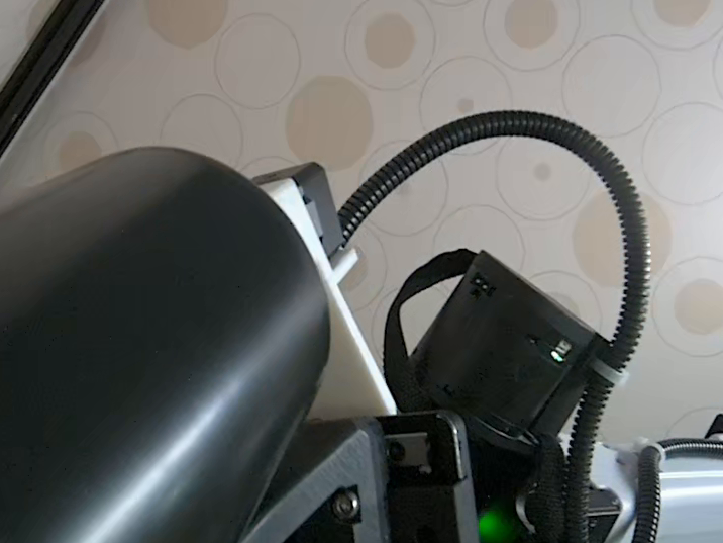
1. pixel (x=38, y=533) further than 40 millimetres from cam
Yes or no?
yes
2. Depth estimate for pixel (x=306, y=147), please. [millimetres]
805 millimetres
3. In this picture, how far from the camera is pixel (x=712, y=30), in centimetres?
75.4 centimetres
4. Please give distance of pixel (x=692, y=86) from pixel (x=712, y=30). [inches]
2.3 inches
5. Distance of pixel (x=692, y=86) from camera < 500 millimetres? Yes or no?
no
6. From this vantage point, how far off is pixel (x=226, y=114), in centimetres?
81.1 centimetres
